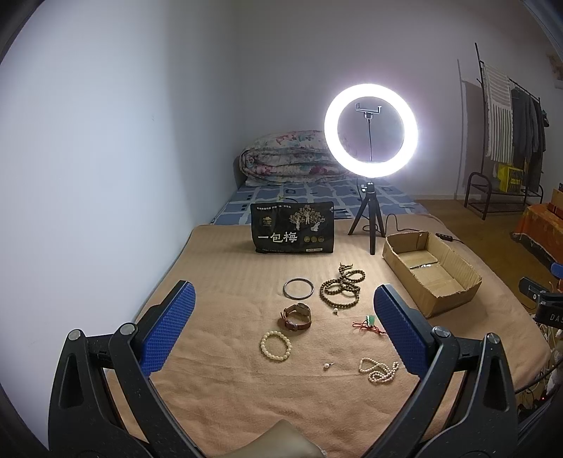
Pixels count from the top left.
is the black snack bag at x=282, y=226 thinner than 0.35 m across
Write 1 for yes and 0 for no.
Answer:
1
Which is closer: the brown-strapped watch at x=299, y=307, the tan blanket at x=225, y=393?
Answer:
The closer one is the tan blanket.
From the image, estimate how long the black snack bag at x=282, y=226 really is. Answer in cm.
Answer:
I'd guess 23.6 cm.
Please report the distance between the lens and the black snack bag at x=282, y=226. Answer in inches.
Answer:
24.4 in.
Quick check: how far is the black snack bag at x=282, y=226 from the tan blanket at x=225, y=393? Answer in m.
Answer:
About 0.455 m, straight-line.
